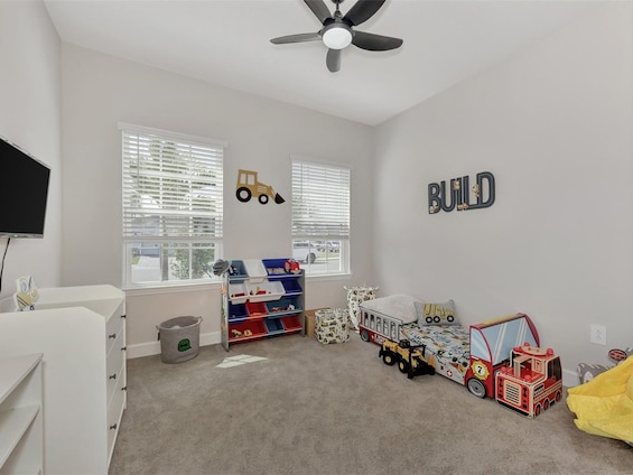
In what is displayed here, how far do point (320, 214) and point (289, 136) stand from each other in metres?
1.12

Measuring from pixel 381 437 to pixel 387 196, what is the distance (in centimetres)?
312

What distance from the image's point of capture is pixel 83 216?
9.49 ft

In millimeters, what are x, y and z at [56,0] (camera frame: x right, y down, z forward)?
(-1932, -1769, 2318)

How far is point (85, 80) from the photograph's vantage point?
9.48 feet

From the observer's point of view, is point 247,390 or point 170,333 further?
point 170,333

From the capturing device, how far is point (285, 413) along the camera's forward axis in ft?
6.66

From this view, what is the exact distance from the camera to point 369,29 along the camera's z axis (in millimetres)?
2449

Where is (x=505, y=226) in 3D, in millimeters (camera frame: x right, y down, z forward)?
(1800, -102, 2739)

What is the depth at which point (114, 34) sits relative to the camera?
267cm

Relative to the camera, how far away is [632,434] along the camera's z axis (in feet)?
4.70

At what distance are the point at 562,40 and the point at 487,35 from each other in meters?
0.58

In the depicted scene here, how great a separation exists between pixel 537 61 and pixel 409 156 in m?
1.60

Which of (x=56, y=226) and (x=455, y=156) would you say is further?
(x=455, y=156)

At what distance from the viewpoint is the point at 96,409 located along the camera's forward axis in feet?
4.67

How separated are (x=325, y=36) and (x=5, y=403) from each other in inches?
99.6

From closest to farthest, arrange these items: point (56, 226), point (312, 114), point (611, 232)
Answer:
point (611, 232) < point (56, 226) < point (312, 114)

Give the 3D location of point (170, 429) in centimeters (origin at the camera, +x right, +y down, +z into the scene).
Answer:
(-90, 119, 190)

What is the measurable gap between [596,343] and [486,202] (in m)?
1.43

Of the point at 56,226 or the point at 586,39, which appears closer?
the point at 586,39

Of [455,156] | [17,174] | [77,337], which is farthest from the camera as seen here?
[455,156]

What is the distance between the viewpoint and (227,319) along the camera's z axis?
315 cm

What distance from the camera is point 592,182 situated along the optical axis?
216 cm
